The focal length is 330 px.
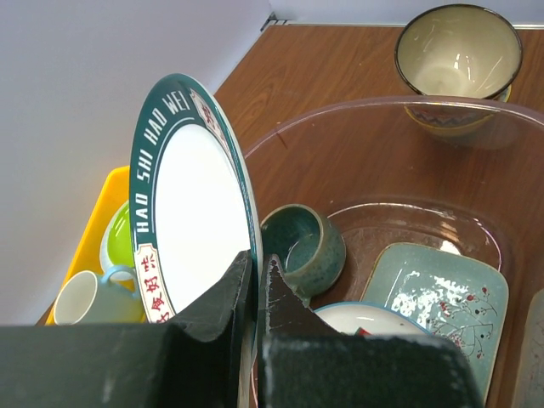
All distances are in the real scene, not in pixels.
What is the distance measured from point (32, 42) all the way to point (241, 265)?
62.9 centimetres

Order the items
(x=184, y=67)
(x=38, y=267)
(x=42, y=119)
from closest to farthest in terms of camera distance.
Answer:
1. (x=42, y=119)
2. (x=38, y=267)
3. (x=184, y=67)

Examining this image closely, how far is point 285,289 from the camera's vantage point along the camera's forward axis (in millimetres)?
100

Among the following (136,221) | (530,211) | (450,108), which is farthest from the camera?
(530,211)

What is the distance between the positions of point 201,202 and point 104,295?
0.35m

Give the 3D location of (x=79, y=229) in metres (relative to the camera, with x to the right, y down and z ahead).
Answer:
(-0.410, 0.046, 0.679)

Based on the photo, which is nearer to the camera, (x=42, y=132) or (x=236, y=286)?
(x=236, y=286)

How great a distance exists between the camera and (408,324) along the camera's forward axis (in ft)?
1.02

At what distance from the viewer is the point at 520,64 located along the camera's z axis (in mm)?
342

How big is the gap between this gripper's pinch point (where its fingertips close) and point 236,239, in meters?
0.04

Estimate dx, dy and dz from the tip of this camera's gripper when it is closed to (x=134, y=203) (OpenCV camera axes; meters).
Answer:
(-0.111, -0.027, 0.127)

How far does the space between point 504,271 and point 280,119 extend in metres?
0.43

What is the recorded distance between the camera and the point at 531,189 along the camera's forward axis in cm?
37.9

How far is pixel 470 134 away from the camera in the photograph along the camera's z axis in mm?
327

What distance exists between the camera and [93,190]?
0.68 meters

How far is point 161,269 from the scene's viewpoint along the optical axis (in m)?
0.27

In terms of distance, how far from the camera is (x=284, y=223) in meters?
0.43

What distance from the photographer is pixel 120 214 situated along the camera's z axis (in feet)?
2.03

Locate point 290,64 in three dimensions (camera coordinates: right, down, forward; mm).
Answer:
(27, -301, 698)

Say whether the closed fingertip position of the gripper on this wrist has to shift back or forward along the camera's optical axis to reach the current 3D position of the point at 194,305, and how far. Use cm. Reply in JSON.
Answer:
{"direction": "back", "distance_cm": 6.0}

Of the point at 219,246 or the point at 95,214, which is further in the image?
the point at 95,214

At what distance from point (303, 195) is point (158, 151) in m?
0.25

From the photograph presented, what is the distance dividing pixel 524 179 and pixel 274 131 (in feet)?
0.97

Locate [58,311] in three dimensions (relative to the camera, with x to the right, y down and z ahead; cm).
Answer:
(-31.7, 15.2, 47.4)

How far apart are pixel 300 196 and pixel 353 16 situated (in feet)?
1.62

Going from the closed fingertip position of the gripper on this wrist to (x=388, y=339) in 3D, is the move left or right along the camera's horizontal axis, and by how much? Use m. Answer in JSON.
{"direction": "right", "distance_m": 0.019}

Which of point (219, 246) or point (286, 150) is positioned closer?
point (219, 246)
